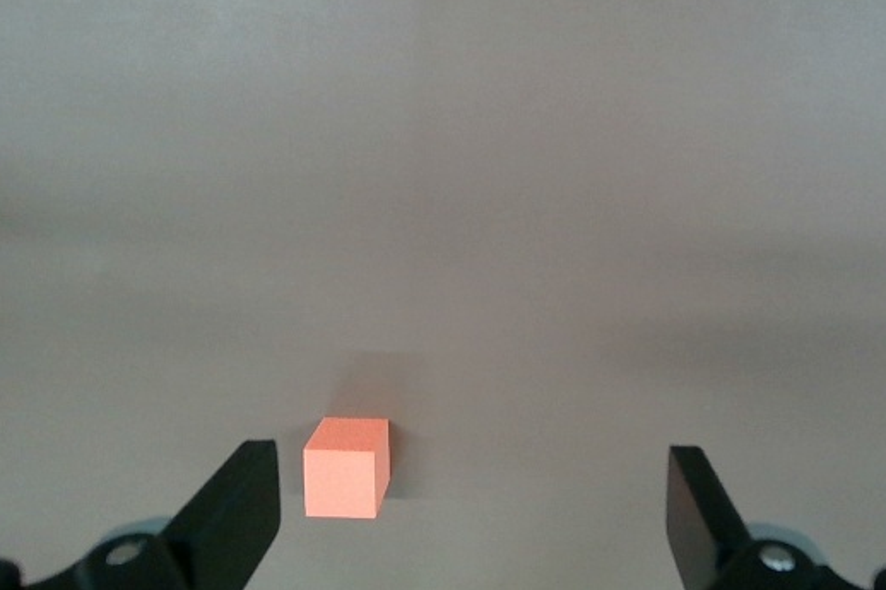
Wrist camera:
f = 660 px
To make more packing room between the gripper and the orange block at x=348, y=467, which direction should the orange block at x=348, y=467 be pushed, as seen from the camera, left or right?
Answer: left
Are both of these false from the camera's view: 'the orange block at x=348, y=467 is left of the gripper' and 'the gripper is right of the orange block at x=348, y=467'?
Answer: no
